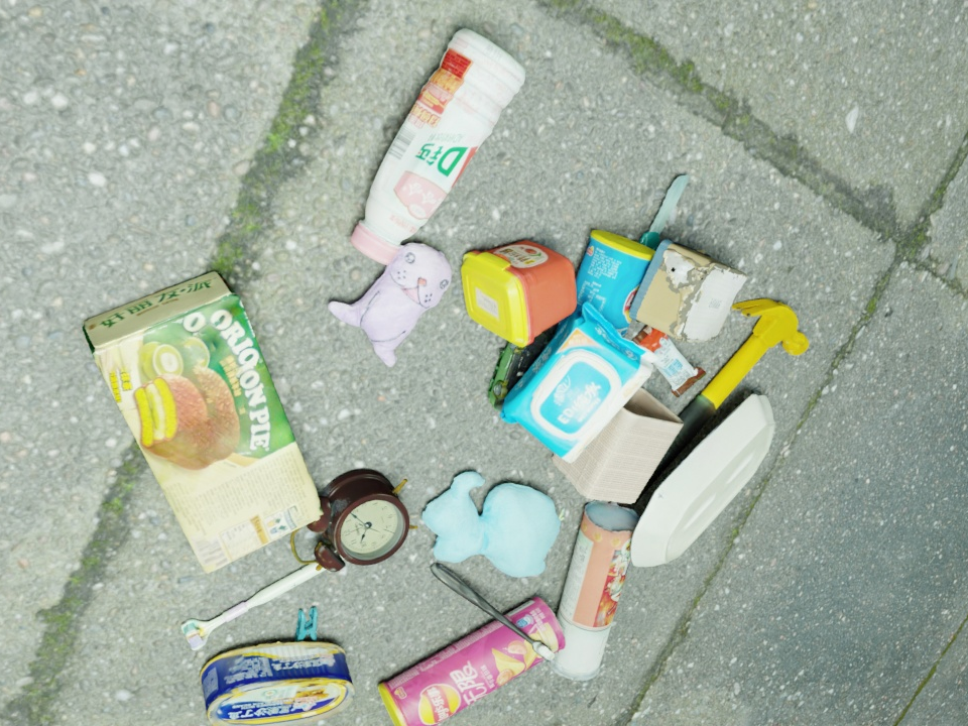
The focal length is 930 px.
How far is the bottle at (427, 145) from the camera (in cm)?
76.2
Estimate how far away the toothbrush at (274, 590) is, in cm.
90.2
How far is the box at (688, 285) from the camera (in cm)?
94.2
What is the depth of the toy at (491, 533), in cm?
100.0
